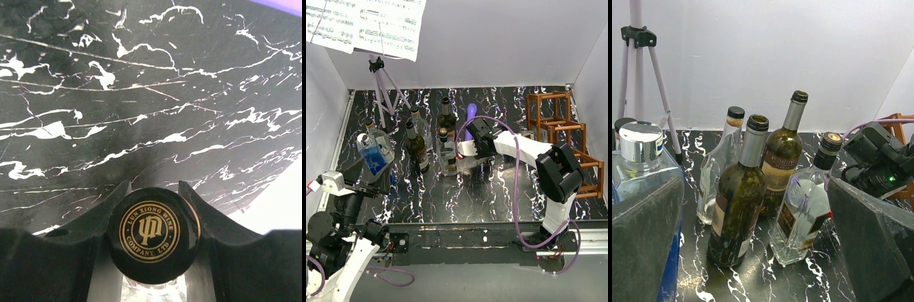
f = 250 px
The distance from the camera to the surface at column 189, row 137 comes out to 23.7 cm.
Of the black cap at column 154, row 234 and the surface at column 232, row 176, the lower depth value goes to the black cap at column 154, row 234.
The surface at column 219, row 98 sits 20.8 cm from the camera.
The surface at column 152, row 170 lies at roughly 25.5 cm from the camera.
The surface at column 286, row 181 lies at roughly 54.2 cm from the camera.
